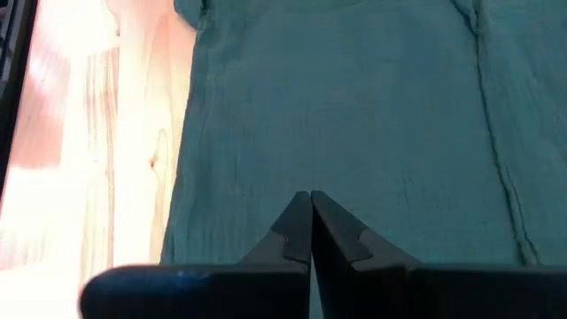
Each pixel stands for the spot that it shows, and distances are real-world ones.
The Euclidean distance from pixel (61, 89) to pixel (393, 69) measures 28.2 cm.
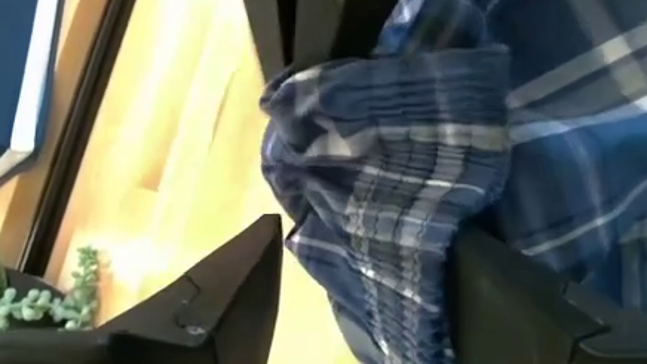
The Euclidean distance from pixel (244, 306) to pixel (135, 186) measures 32.6 cm.
